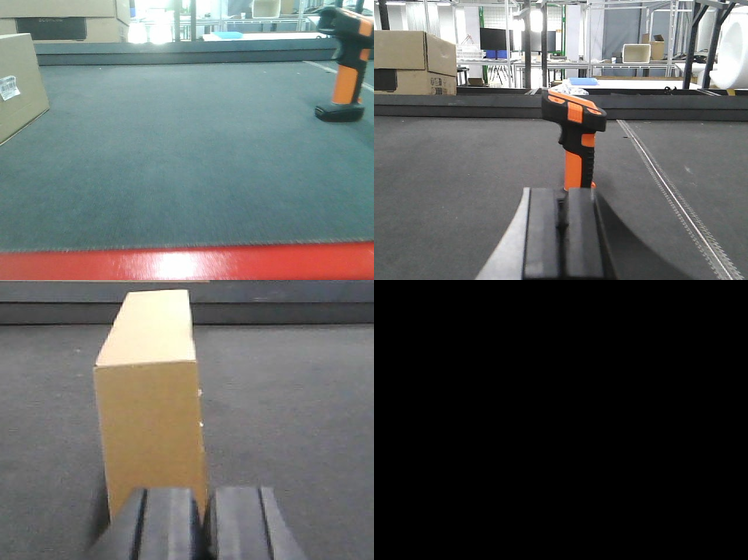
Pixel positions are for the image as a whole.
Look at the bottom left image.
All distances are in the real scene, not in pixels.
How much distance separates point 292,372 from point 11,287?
0.508 metres

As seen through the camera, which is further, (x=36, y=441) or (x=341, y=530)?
(x=36, y=441)

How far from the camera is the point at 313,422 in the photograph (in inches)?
23.28

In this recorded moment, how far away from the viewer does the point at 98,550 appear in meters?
0.097

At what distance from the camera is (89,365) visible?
75.8cm

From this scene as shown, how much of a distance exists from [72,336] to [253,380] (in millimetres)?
345

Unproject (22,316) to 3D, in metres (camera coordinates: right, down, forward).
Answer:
(-0.287, -0.182, 0.958)

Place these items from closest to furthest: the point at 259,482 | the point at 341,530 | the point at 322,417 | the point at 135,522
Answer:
the point at 135,522, the point at 341,530, the point at 259,482, the point at 322,417

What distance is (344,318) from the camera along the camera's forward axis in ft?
3.295

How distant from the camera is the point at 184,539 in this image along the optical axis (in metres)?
0.097

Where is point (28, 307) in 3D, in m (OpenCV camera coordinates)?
(-0.276, -0.197, 0.953)

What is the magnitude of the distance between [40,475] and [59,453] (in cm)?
4.2

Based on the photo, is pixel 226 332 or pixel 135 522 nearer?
pixel 135 522

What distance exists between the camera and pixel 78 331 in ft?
3.069

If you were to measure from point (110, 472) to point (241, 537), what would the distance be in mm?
217

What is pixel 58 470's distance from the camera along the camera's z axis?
0.480 meters

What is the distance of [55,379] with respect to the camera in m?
0.706
